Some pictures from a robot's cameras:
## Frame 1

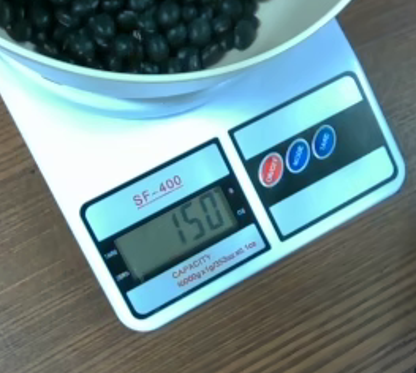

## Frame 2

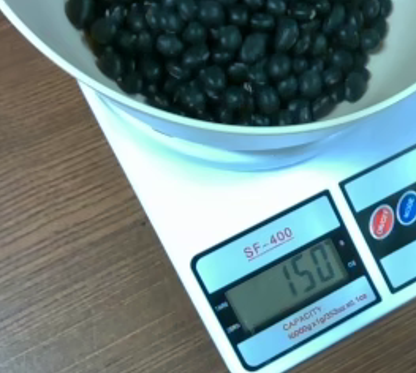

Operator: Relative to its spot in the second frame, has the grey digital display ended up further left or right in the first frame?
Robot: left
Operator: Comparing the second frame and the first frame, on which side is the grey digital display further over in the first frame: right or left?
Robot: left
